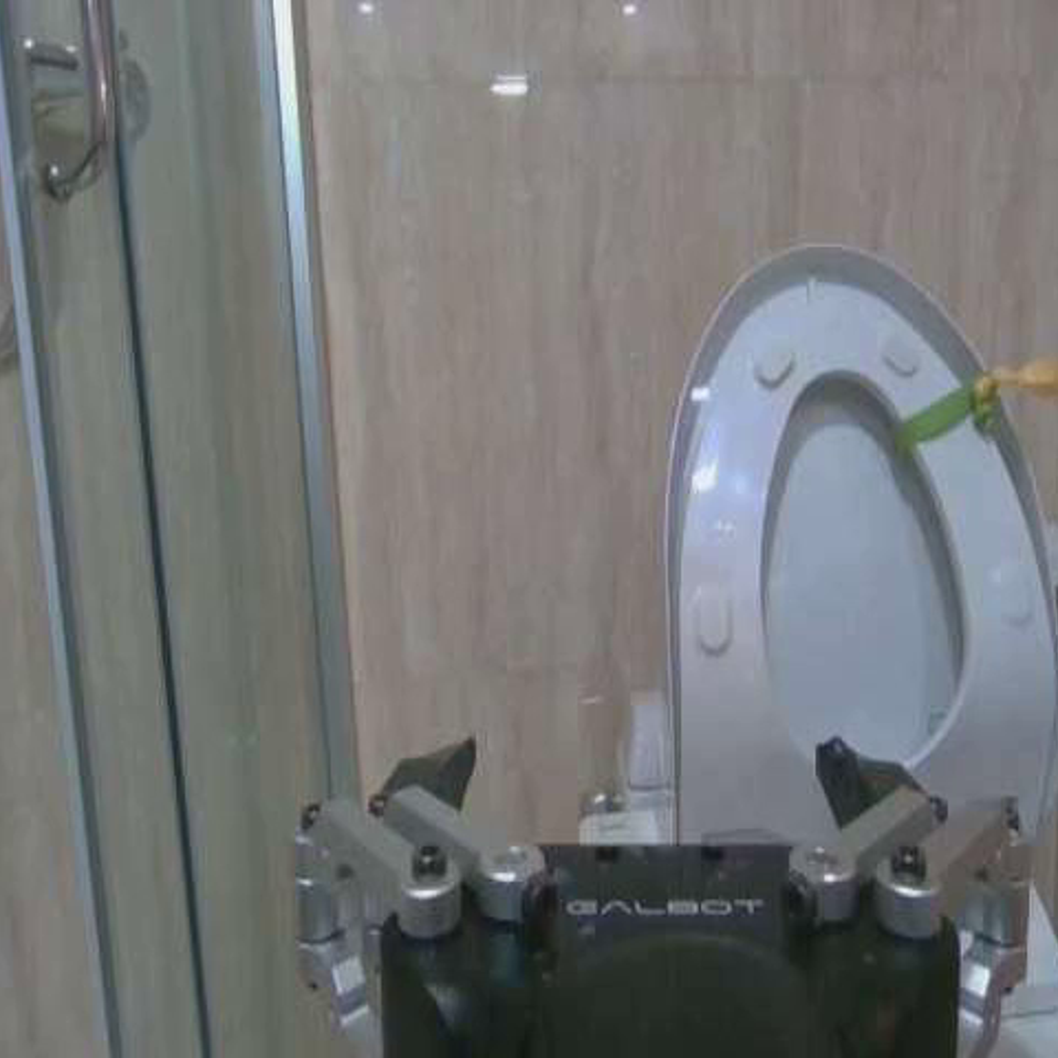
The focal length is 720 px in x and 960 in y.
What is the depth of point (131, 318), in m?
0.612
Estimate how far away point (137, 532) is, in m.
0.593
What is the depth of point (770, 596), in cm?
74.1
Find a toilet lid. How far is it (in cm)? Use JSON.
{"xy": [860, 596], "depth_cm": 74.7}
